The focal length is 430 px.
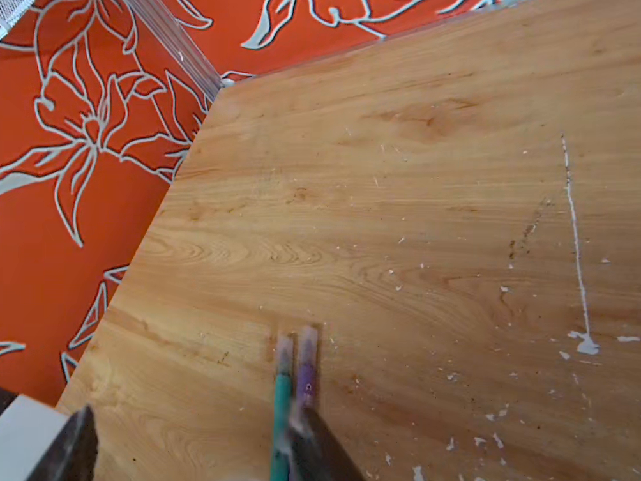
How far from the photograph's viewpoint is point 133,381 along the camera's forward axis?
0.521m

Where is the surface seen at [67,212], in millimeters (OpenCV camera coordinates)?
(-396, -37, 605)

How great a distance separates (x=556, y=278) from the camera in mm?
382

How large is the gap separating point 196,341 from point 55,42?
0.483 metres

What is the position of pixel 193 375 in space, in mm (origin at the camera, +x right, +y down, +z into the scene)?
(-144, 143, 485)

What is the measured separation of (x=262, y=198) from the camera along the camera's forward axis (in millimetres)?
583

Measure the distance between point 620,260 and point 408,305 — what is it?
14.1cm

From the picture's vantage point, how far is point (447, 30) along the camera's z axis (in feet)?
1.897

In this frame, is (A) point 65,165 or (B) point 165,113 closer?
(A) point 65,165

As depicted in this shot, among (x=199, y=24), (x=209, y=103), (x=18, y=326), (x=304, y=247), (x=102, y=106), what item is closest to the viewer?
(x=304, y=247)

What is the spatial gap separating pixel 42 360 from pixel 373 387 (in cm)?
49.7

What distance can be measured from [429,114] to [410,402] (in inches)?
11.45

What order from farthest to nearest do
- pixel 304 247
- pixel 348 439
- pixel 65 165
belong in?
pixel 65 165 > pixel 304 247 > pixel 348 439

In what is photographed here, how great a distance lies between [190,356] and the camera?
1.645 feet

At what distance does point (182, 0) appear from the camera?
0.688 meters

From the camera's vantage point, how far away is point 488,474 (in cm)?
33.9

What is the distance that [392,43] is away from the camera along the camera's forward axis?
2.019 feet

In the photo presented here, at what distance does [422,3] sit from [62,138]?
55.4cm

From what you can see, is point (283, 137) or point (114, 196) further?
point (114, 196)

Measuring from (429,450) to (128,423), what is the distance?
33.0 centimetres

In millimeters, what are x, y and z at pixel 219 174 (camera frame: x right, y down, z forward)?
(-159, -98, 661)

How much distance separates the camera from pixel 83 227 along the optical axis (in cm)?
63.0

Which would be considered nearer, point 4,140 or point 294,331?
point 294,331
